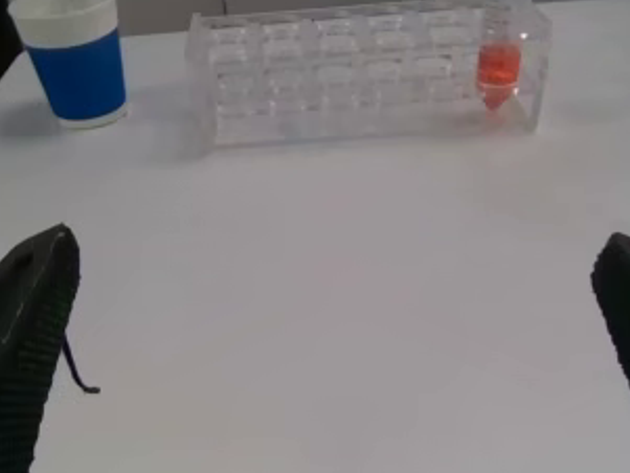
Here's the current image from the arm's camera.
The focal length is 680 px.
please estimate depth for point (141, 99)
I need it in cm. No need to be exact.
56 cm

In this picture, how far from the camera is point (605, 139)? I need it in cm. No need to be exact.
47 cm

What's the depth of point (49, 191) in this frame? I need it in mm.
455 mm

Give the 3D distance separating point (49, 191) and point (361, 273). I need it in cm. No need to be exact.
23 cm

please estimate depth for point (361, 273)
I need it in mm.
375 mm

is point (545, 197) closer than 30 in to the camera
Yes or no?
yes

